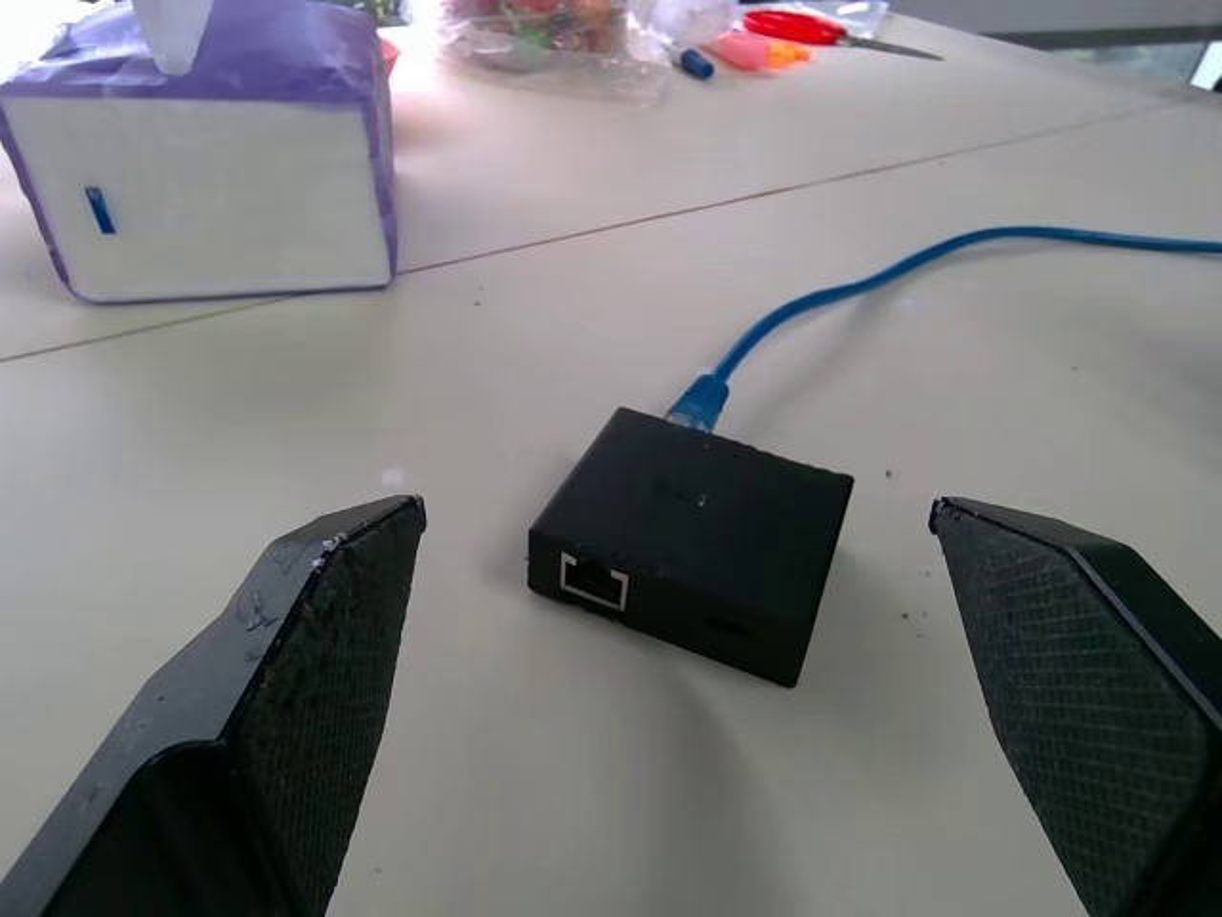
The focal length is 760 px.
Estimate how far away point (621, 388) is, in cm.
21.0
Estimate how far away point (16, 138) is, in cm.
19.0
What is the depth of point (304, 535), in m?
0.080
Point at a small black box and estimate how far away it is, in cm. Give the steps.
Location: (680, 533)
Edges: (552, 499), (824, 583)
Apparent size = √((824 - 552)² + (583 - 499)²) = 285 px
True size ≈ 5.4 cm
Depth = focal length × true size / apparent size = 760 × 5.4 / 285 = 14.4 cm
